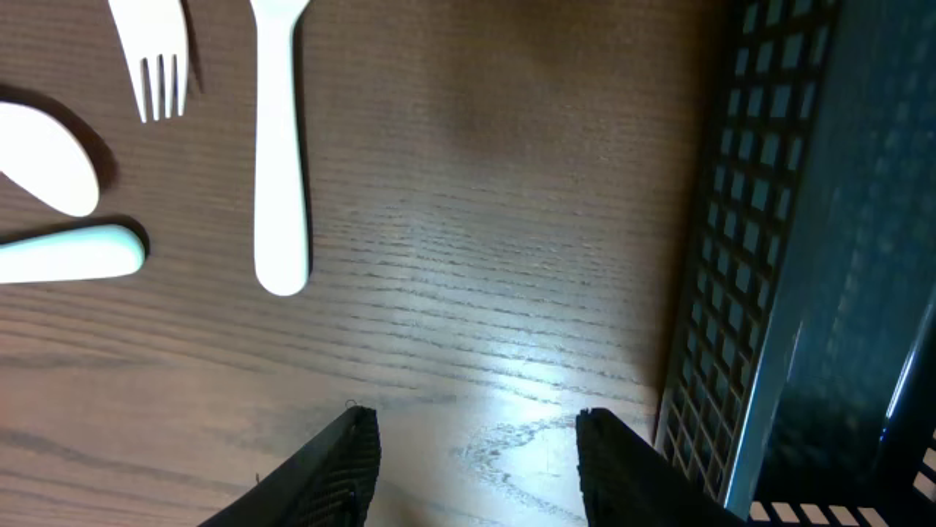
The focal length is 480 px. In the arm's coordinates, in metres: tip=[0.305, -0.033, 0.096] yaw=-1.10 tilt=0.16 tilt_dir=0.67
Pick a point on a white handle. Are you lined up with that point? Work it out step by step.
White handle: at (89, 253)
Where the gripper would land: (477, 269)
Error right in the image: about -0.162 m
Error up in the image: about 0.004 m
Image right, in the arm's axes = (cos(yaw), sin(yaw)) = (cos(-1.10), sin(-1.10)) = (0.454, -0.891)
Image up, in the arm's axes = (-sin(yaw), cos(yaw)) = (0.891, 0.454)
Move = error right * image right + error up * image up = -0.162 * (0.454, -0.891) + 0.004 * (0.891, 0.454) = (-0.070, 0.146) m
Goal = tip + move = (0.305, -0.033) + (-0.070, 0.146) = (0.235, 0.113) m
Length of the move = sqrt((-0.070)^2 + 0.146^2) = 0.162 m
Lined up (within 0.02 m)? 0.162 >= 0.02, so no
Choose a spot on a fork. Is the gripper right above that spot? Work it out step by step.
Fork: at (161, 43)
Where the gripper would land: (477, 269)
Error right in the image: about -0.117 m
Error up in the image: about 0.085 m
Image right, in the arm's axes = (cos(yaw), sin(yaw)) = (cos(-1.10), sin(-1.10)) = (0.454, -0.891)
Image up, in the arm's axes = (-sin(yaw), cos(yaw)) = (0.891, 0.454)
Move = error right * image right + error up * image up = -0.117 * (0.454, -0.891) + 0.085 * (0.891, 0.454) = (0.023, 0.143) m
Goal = tip + move = (0.305, -0.033) + (0.023, 0.143) = (0.328, 0.110) m
Length of the move = sqrt(0.023^2 + 0.143^2) = 0.145 m
Lined up (within 0.02 m)? 0.145 >= 0.02, so no
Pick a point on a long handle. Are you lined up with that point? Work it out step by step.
Long handle: at (281, 233)
Where the gripper would land: (477, 269)
Error right in the image: about -0.079 m
Error up in the image: about 0.014 m
Image right, in the arm's axes = (cos(yaw), sin(yaw)) = (cos(-1.10), sin(-1.10)) = (0.454, -0.891)
Image up, in the arm's axes = (-sin(yaw), cos(yaw)) = (0.891, 0.454)
Move = error right * image right + error up * image up = -0.079 * (0.454, -0.891) + 0.014 * (0.891, 0.454) = (-0.023, 0.077) m
Goal = tip + move = (0.305, -0.033) + (-0.023, 0.077) = (0.282, 0.044) m
Length of the move = sqrt((-0.023)^2 + 0.077^2) = 0.080 m
Lined up (within 0.02 m)? 0.080 >= 0.02, so no
